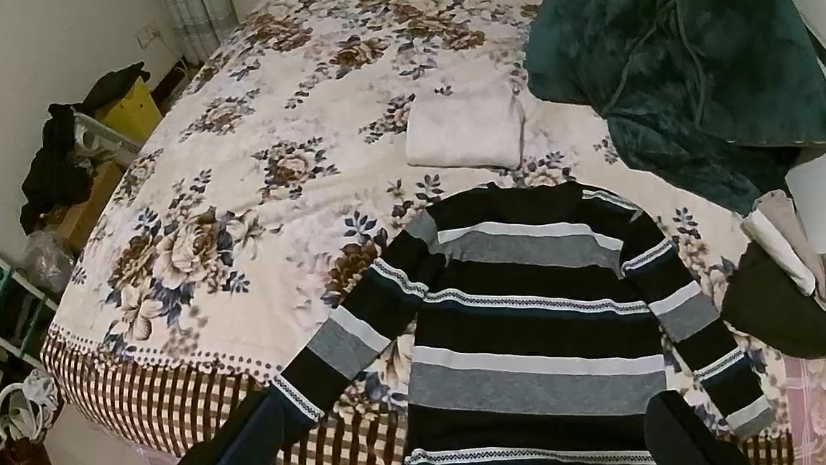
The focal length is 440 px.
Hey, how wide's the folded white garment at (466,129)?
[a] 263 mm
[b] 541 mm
a

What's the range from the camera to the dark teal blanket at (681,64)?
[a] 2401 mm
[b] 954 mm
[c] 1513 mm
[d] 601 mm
b

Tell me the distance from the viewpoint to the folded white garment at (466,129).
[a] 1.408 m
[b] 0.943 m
b

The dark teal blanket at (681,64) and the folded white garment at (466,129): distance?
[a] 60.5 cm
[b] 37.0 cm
a

